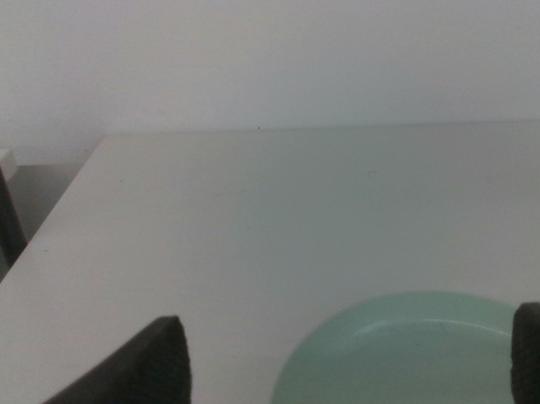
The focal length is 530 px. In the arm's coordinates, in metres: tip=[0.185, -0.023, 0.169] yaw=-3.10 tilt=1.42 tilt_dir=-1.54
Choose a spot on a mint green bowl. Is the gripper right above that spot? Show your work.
Mint green bowl: at (402, 359)
Where the gripper would land: below the picture
Offset right in the picture ≈ 0.040 m
Offset up in the picture ≈ 0.139 m
Picture right, in the arm's axes = (cos(yaw), sin(yaw)) = (cos(-3.10), sin(-3.10)) = (-0.999, -0.042)
Picture up, in the arm's axes = (-sin(yaw), cos(yaw)) = (0.042, -0.999)
Move = offset right · picture right + offset up · picture up = 0.040 · (-0.999, -0.042) + 0.139 · (0.042, -0.999) = (-0.034, -0.141) m
Target = tip + move = (0.185, -0.023) + (-0.034, -0.141) = (0.151, -0.164) m
Distance to move = √((-0.034)² + (-0.141)²) = 0.145 m
Lined up (within 0.02 m)? 0.145 ≥ 0.02, so no
